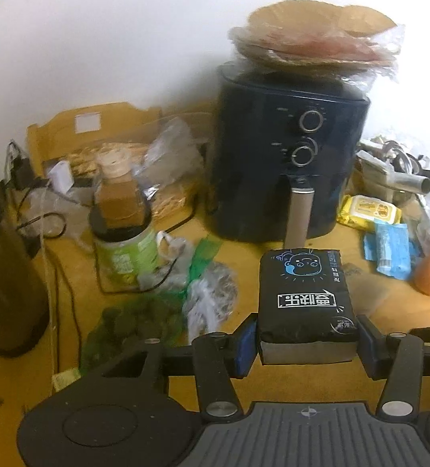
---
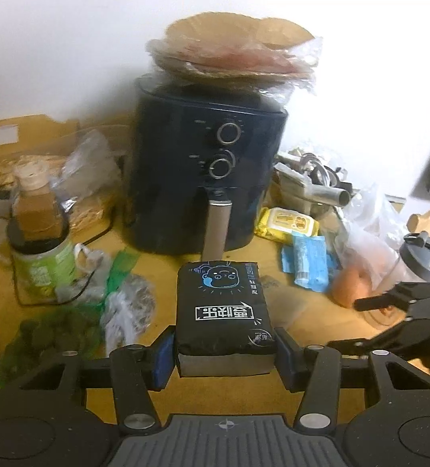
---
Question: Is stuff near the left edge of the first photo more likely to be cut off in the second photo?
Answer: yes

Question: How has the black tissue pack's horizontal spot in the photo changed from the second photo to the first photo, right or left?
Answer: right

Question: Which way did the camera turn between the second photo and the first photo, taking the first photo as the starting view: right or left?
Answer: right

